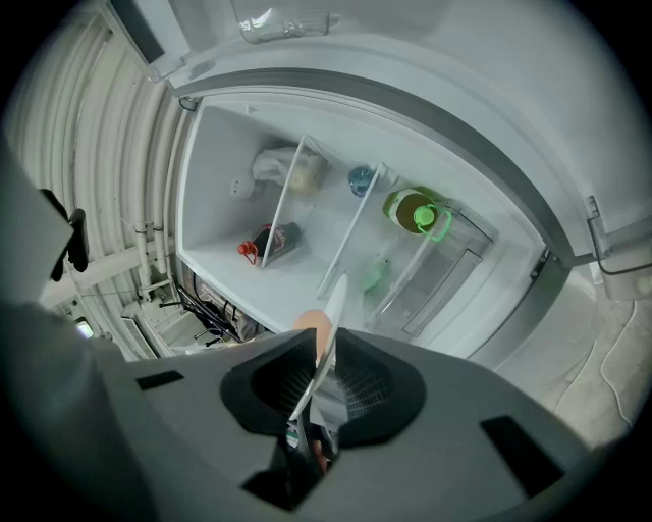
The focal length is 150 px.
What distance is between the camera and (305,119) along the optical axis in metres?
0.23

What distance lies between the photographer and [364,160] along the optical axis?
0.35 metres

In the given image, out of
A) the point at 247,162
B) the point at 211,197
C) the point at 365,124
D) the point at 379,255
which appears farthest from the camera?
the point at 379,255

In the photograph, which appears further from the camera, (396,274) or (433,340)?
(396,274)

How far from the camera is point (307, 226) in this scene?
27.06 inches

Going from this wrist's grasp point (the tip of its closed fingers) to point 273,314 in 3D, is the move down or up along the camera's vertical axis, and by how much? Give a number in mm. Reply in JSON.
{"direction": "down", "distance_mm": 91}

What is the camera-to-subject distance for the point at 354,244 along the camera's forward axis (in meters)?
0.65

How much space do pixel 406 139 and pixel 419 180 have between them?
0.19 meters

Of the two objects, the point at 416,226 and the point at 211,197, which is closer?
the point at 416,226

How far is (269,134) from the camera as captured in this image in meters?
0.41

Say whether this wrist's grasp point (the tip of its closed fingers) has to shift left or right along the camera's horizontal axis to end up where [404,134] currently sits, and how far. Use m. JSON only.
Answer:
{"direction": "right", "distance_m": 0.100}

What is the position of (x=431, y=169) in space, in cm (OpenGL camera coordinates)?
(17.4, 14.2, -20.5)

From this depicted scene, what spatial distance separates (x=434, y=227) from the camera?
11.04 inches

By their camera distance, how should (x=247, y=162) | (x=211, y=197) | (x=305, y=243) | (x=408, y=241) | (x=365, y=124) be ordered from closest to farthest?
1. (x=365, y=124)
2. (x=211, y=197)
3. (x=247, y=162)
4. (x=408, y=241)
5. (x=305, y=243)

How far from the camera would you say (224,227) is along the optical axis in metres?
0.49

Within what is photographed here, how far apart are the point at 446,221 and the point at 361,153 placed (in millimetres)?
240

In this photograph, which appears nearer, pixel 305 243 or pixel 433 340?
pixel 433 340

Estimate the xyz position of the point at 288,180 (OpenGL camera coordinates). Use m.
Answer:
(-0.095, 0.195, -0.372)

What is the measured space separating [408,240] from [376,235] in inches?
5.18

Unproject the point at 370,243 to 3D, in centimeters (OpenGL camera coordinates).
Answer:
(18.7, 5.3, -62.6)

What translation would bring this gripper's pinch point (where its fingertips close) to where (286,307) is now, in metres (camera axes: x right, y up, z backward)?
(-0.096, -0.084, -0.283)

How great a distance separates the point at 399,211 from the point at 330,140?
8.89 inches

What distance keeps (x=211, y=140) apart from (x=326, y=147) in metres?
0.31

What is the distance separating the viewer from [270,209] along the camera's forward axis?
68.7 centimetres

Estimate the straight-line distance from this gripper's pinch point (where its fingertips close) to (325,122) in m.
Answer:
0.30

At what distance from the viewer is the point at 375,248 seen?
0.63 metres

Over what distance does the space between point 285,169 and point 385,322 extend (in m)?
0.56
